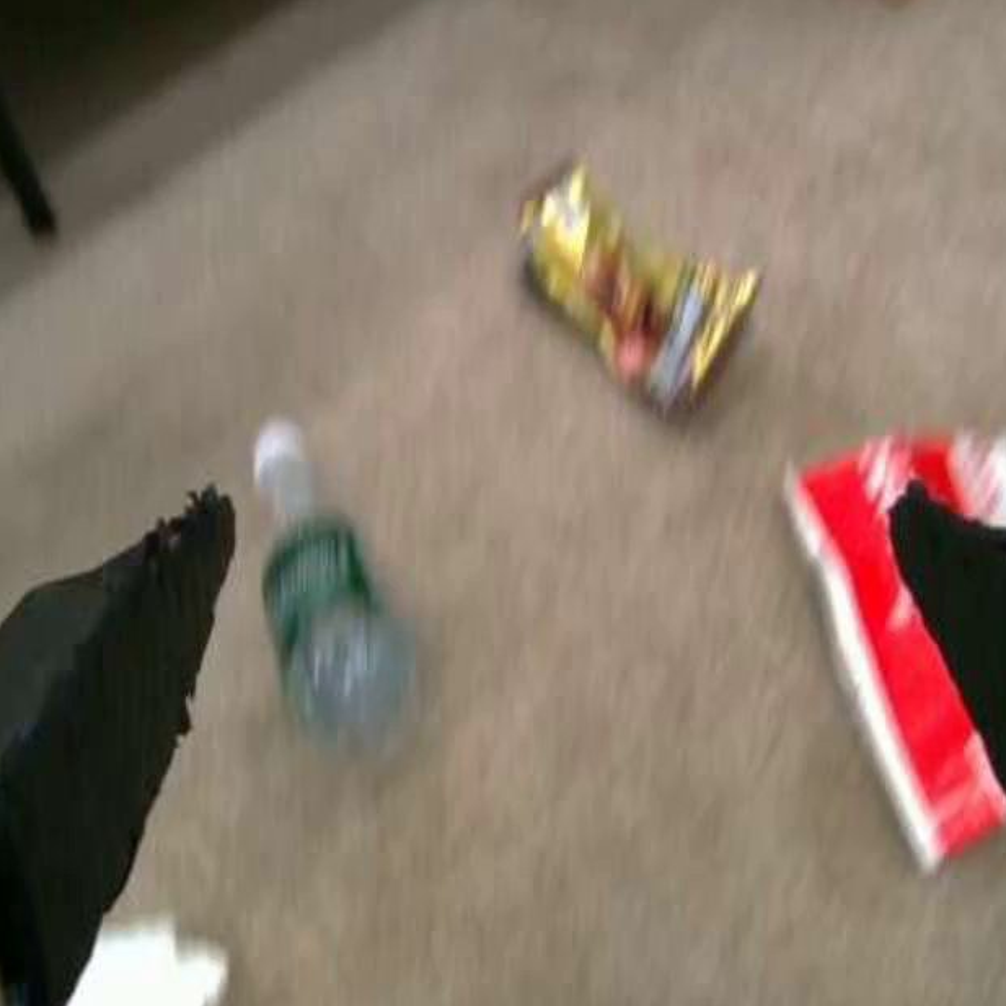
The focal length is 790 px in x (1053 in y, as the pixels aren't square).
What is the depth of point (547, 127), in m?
0.61
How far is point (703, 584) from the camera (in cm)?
37.9
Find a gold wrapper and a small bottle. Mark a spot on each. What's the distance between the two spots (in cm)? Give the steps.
Gold wrapper: pixel (666, 317), depth ≈ 45.5 cm
Small bottle: pixel (344, 654), depth ≈ 35.2 cm
Difference across the image ≈ 21.2 cm
Depth difference = 45.5 − 35.2 = 10.3 cm
Total distance = √(difference across the image² + depth difference²) = √(21.2² + 10.3²) = 23.6 cm
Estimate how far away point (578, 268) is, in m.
0.49
